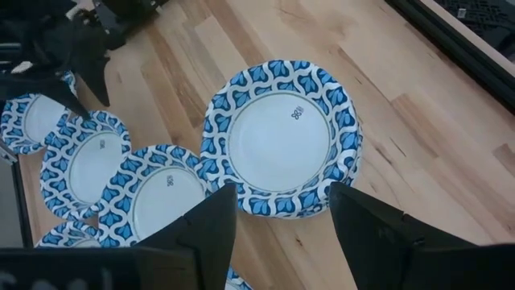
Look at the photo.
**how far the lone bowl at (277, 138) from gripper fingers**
235 mm.

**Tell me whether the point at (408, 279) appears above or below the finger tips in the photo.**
Below.

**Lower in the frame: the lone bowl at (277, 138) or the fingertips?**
The fingertips.

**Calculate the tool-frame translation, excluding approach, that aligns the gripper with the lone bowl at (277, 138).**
Right 14 mm and down 55 mm.

